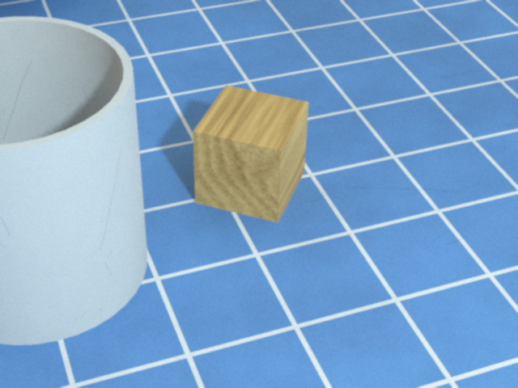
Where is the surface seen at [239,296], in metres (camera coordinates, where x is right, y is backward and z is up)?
(-0.007, -0.330, -0.037)

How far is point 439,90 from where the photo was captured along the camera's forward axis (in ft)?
1.442

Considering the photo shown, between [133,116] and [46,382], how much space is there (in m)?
0.091

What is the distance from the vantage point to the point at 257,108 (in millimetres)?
361

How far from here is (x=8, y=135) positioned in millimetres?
346

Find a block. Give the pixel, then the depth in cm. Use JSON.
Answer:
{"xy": [250, 153], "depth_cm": 34.5}

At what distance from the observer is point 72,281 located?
0.299 metres

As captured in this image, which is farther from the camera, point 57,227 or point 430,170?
point 430,170

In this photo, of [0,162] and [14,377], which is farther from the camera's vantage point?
[14,377]

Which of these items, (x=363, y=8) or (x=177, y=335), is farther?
(x=363, y=8)

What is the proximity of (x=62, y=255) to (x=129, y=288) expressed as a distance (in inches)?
1.56

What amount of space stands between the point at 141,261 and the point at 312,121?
0.124 m

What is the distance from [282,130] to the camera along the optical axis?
13.78 inches

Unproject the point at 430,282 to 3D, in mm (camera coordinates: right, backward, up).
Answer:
(63, -337, -32)

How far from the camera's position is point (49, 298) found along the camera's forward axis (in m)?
0.299

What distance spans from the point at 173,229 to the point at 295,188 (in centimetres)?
5.5

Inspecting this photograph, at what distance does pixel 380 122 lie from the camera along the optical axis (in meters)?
0.418

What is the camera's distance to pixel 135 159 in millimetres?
305
